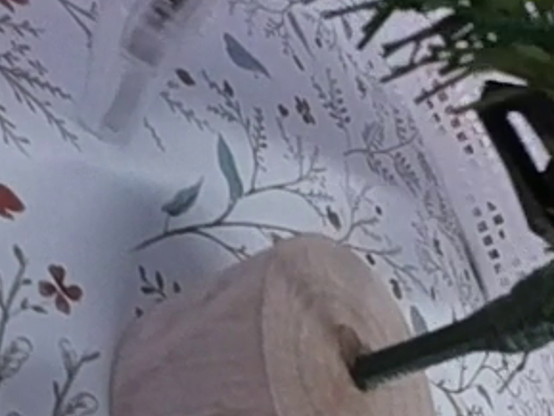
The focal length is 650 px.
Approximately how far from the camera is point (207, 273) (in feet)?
0.67

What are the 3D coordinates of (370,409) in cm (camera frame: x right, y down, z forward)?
(2.3, 4.8, 15.1)

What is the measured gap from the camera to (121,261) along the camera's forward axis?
176 millimetres

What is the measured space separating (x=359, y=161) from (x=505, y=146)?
0.11m

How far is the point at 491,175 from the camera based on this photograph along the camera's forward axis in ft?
2.06

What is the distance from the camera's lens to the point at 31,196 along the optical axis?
159 mm

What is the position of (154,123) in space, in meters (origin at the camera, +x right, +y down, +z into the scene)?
(-0.041, -0.029, 0.215)

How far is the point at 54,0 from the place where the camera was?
7.86 inches

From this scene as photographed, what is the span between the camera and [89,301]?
160 mm

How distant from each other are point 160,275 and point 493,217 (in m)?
0.44

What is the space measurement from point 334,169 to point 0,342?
216 mm

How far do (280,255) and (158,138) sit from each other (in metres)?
0.09

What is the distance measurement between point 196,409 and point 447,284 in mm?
290

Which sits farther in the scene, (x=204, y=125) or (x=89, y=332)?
(x=204, y=125)

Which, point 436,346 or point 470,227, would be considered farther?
point 470,227

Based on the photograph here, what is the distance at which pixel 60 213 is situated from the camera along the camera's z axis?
0.540 feet

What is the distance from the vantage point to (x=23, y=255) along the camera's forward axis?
149 millimetres

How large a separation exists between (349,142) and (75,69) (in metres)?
0.19

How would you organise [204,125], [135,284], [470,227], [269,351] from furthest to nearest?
[470,227] > [204,125] > [135,284] > [269,351]

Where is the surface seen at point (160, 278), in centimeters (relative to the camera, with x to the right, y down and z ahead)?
(-3.4, 2.0, 18.5)

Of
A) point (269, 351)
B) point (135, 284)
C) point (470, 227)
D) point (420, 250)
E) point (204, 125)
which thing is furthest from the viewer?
point (470, 227)

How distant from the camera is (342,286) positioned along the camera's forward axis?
0.537 ft

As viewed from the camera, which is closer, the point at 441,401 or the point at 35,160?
the point at 35,160
